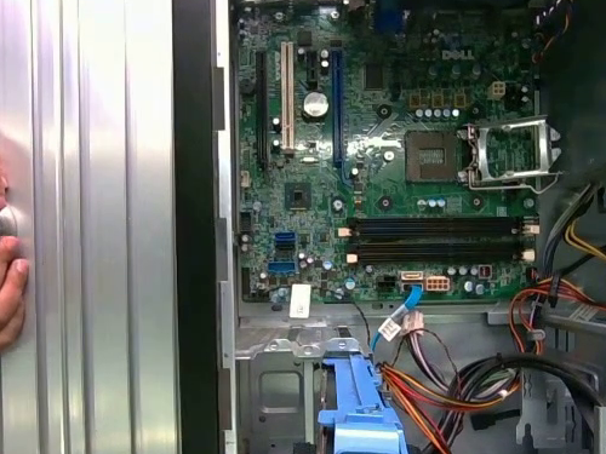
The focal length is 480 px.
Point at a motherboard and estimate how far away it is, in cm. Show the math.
Location: (360, 207)
Opposite edges: (385, 32), (387, 300)
Size in pixels = √((387 - 385)² + (300 - 32)²) = 268 px
Actual size ≈ 21.9 cm
Depth = focal length · actual size / size in pixels = 480 · 21.9 / 268 = 39.2 cm
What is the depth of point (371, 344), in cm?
34.3
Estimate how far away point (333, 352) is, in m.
0.24
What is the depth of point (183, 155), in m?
0.23
